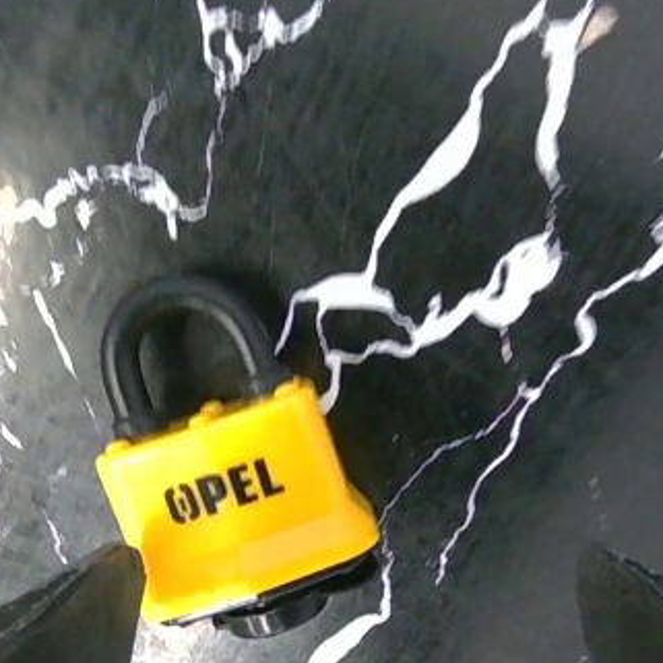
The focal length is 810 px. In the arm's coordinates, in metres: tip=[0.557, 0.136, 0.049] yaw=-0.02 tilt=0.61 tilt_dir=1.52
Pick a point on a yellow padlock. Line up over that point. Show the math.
Yellow padlock: pixel (238, 504)
Going straight down, the gripper lands at: (357, 531)
Error right in the image: about -0.022 m
Error up in the image: about 0.006 m
Image right, in the arm's axes = (cos(yaw), sin(yaw)) = (cos(-0.02), sin(-0.02)) = (1.000, -0.020)
Image up, in the arm's axes = (-sin(yaw), cos(yaw)) = (0.020, 1.000)
Move = error right * image right + error up * image up = -0.022 * (1.000, -0.020) + 0.006 * (0.020, 1.000) = (-0.022, 0.006) m
Goal = tip + move = (0.557, 0.136) + (-0.022, 0.006) = (0.535, 0.142) m
Length of the move = sqrt((-0.022)^2 + 0.006^2) = 0.023 m
Lined up before the move (within 0.02 m)? 0.023 >= 0.02, so no
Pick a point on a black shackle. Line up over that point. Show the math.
Black shackle: pixel (182, 292)
Going straight down, the gripper lands at: (357, 531)
Error right in the image: about -0.034 m
Error up in the image: about 0.044 m
Image right, in the arm's axes = (cos(yaw), sin(yaw)) = (cos(-0.02), sin(-0.02)) = (1.000, -0.020)
Image up, in the arm's axes = (-sin(yaw), cos(yaw)) = (0.020, 1.000)
Move = error right * image right + error up * image up = -0.034 * (1.000, -0.020) + 0.044 * (0.020, 1.000) = (-0.033, 0.045) m
Goal = tip + move = (0.557, 0.136) + (-0.033, 0.045) = (0.524, 0.181) m
Length of the move = sqrt((-0.033)^2 + 0.045^2) = 0.056 m
Lined up before the move (within 0.02 m)? 0.056 >= 0.02, so no
